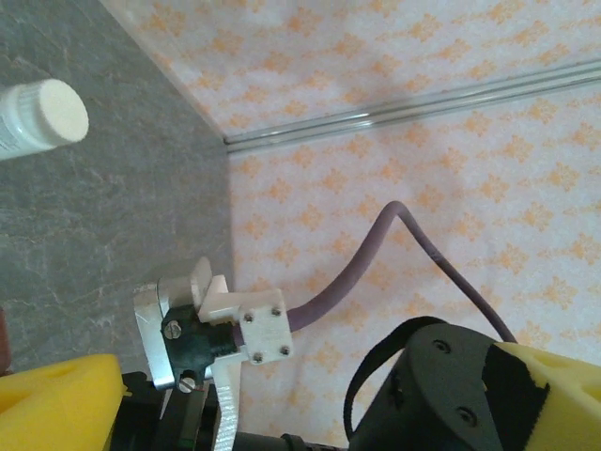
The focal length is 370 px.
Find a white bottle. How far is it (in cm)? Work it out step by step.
Pixel: (42, 113)
Edge pixels: (32, 83), (46, 150)
Size in pixels = sqrt((46 - 32)^2 + (150 - 83)^2) = 68 px
True size: about 4.2 cm
Depth = focal length * true size / size in pixels = 370 * 4.2 / 68 = 22.9 cm
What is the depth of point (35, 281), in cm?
29.6
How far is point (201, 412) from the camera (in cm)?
16.4
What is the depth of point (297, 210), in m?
0.799
